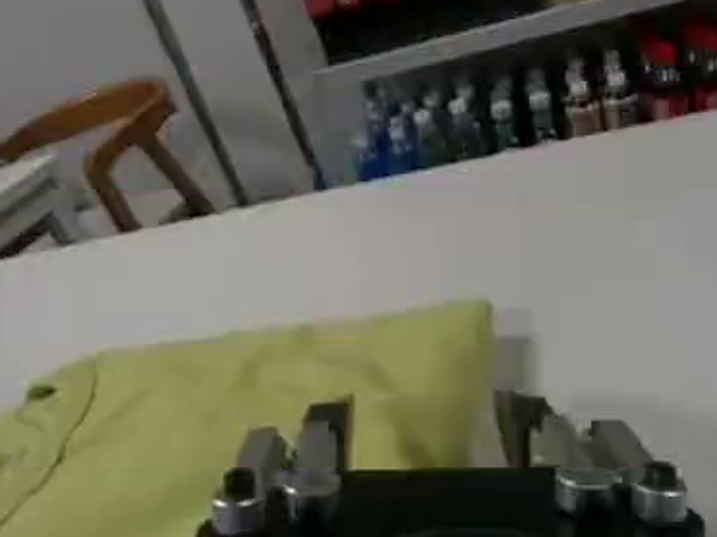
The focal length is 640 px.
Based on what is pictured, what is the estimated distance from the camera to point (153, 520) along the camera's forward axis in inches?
10.71

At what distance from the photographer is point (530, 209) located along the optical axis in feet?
1.315

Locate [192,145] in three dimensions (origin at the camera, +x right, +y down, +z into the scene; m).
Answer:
(-0.535, -0.398, 2.142)

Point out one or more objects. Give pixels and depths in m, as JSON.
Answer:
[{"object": "shirt", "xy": [215, 435], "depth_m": 0.299}]

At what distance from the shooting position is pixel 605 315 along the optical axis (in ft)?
0.963

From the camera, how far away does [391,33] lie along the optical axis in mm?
1201

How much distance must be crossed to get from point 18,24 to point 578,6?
1786 mm

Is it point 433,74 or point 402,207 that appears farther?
point 433,74

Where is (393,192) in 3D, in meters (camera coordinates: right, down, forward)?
(0.028, -0.059, 0.496)

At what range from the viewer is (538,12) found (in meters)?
1.072

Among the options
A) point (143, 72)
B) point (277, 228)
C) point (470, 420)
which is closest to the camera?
point (470, 420)

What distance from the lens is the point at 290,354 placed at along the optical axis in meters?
0.322

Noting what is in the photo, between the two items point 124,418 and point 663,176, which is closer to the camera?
point 124,418

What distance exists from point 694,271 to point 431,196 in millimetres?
208

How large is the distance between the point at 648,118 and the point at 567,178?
83.9cm

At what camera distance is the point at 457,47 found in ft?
3.725

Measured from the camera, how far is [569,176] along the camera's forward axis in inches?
16.49
